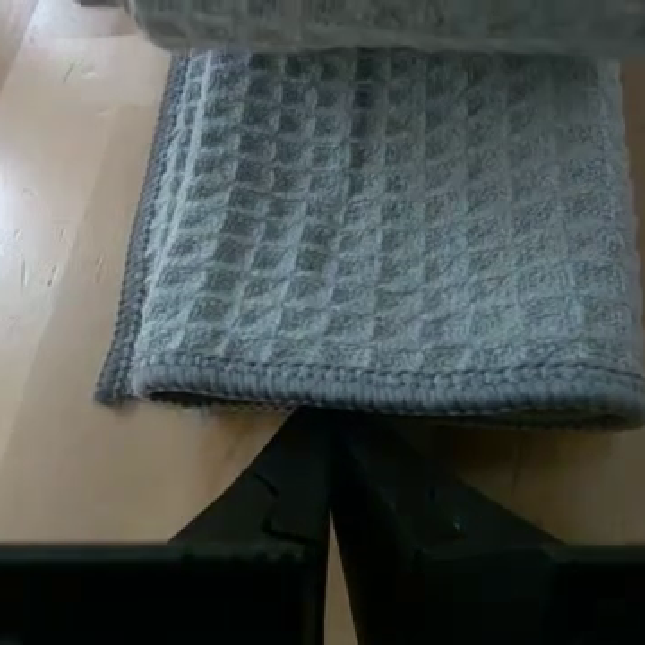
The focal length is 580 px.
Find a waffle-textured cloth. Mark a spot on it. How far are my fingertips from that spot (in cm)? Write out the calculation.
Where the fingertips would meet: at (339, 428), depth ~ 11.0 cm
Waffle-textured cloth: at (382, 267), depth ~ 9.7 cm
Ahead = object depth - fingertip depth = 9.7 - 11.0 = -1.3 cm
Right of the fingertips ~ 0.6 cm
Down from the fingertips ~ -2.9 cm
Straight-line distance = sqrt(ahead**2 + right**2 + down**2) = sqrt((-1.3)**2 + 0.6**2 + (-2.9)**2) = 3.2 cm
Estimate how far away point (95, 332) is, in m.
0.111
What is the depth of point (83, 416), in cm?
10.7
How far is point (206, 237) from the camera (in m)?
0.103
